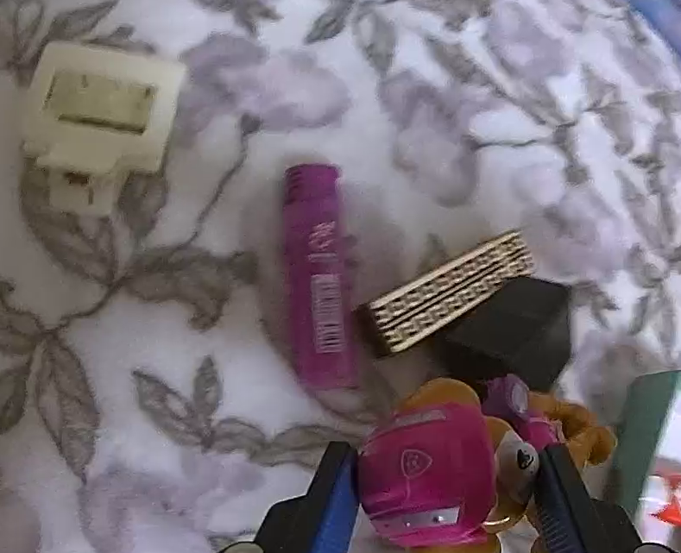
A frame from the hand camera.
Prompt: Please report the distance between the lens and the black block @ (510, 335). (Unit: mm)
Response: 168 millimetres, roughly.

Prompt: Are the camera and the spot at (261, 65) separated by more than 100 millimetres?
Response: yes

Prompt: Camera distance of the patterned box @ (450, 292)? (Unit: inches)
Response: 7.6 inches.

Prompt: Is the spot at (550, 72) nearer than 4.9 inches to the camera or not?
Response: no

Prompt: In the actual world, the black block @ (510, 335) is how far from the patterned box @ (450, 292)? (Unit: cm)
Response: Somewhere around 3.3 centimetres.

